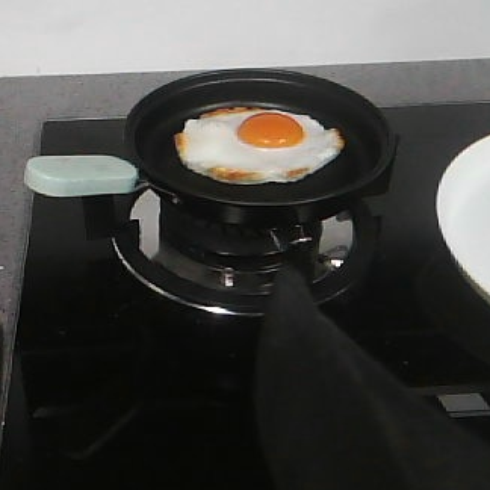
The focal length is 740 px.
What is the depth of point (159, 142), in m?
0.487
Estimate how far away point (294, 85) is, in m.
0.519
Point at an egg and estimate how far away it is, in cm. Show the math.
Location: (232, 144)
Endpoints: (176, 145), (344, 145)
Span in the image = 344 − 176 = 168 px
Physical span ≈ 10.6 cm
Distance from the camera = focal length × physical span ÷ span in the image = 740 × 10.6 ÷ 168 = 46.7 cm
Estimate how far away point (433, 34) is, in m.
0.742
